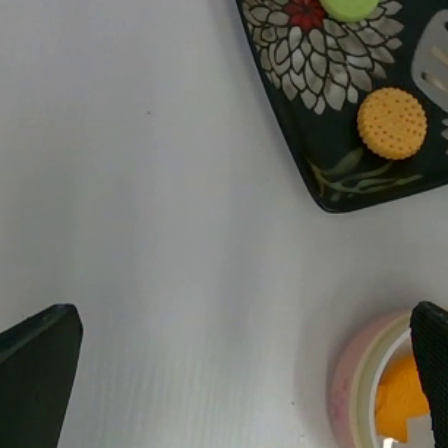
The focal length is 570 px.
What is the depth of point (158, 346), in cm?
34.0
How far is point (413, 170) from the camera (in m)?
0.372
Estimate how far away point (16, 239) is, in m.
0.331
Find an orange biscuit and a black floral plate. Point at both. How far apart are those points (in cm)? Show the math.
Orange biscuit: at (391, 119), depth ≈ 37.0 cm
Black floral plate: at (322, 63), depth ≈ 37.8 cm
Difference across the image ≈ 5.8 cm
Depth difference = 37.8 − 37.0 = 0.8 cm
Total distance = √(difference across the image² + depth difference²) = √(5.8² + 0.8²) = 5.9 cm
